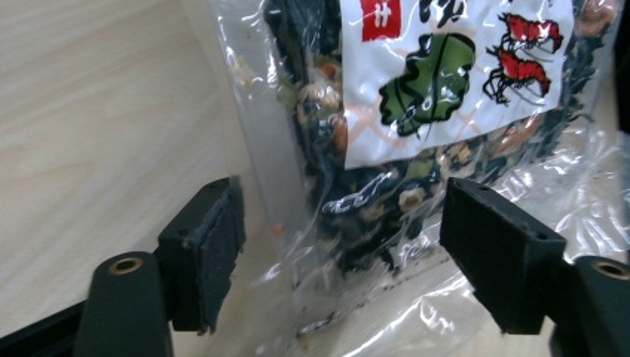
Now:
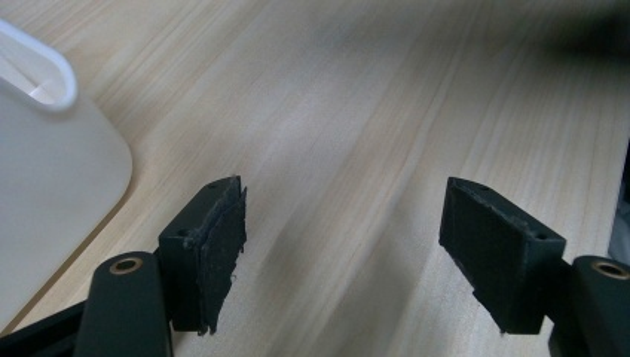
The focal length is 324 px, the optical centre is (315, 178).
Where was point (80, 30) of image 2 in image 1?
out of view
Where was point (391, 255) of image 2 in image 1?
out of view
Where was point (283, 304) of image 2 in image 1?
out of view
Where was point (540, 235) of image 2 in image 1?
on the gripper
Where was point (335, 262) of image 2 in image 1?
out of view
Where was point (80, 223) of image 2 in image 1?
out of view
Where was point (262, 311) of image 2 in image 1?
out of view
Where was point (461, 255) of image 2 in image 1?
on the gripper
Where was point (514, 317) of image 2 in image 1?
on the gripper
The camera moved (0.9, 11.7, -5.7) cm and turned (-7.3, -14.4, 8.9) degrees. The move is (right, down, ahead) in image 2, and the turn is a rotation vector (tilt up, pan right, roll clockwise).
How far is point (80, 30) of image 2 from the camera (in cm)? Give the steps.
Match in image 1: out of view, so can't triangulate
Depth by eye ≈ 17.3 cm
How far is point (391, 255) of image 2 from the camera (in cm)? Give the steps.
Match in image 1: out of view, so can't triangulate
Depth by eye ≈ 12.8 cm
